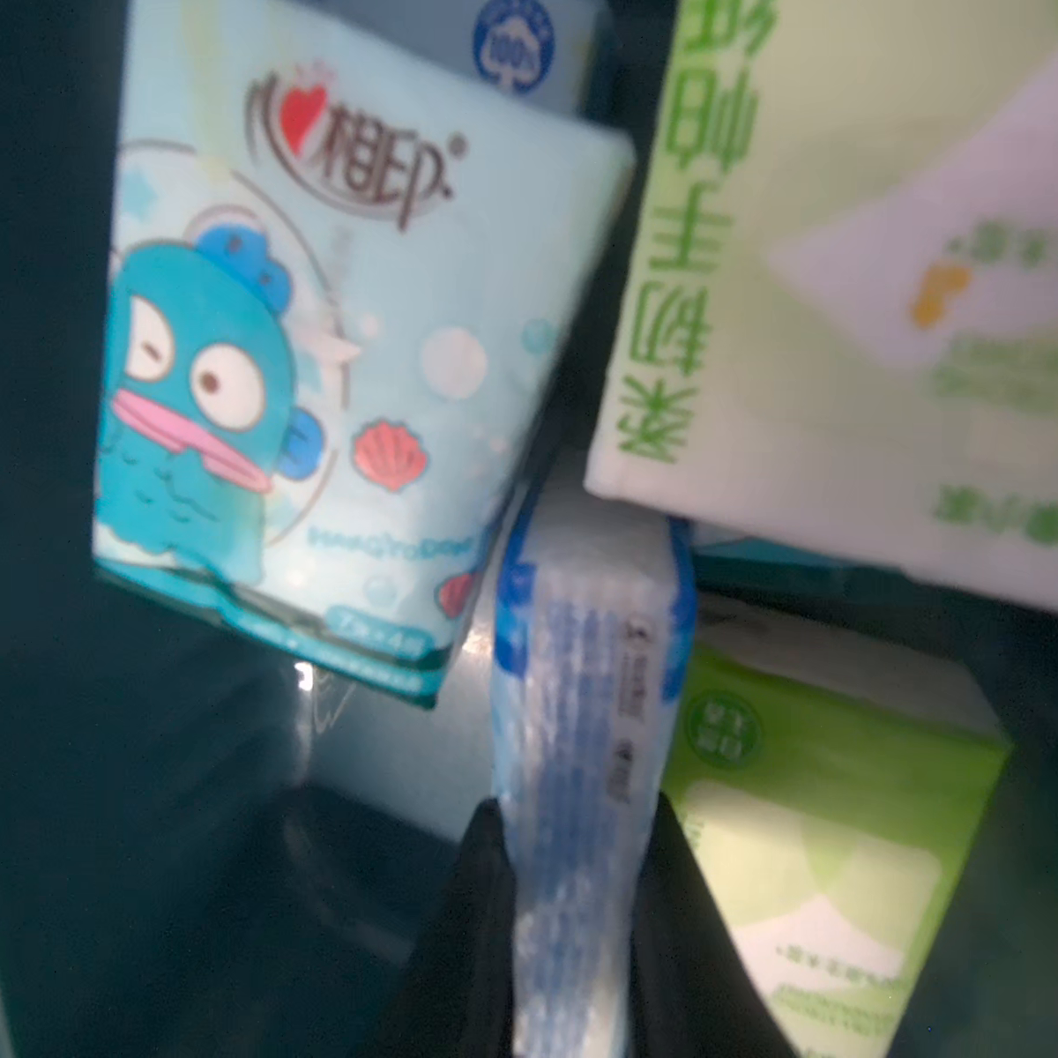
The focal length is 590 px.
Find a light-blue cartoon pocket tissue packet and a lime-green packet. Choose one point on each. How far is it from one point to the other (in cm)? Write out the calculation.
Light-blue cartoon pocket tissue packet: pixel (361, 218), depth ≈ 6.0 cm
Lime-green packet: pixel (996, 222), depth ≈ 4.8 cm
Offset across the image ≈ 5.5 cm
Depth offset = 6.0 − 4.8 = 1.2 cm
Straight-line distance = √(offset across the image² + depth offset²) = √(5.5² + 1.2²) = 5.6 cm
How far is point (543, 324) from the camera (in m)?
0.063
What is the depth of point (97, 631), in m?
0.089
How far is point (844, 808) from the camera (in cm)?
9.4
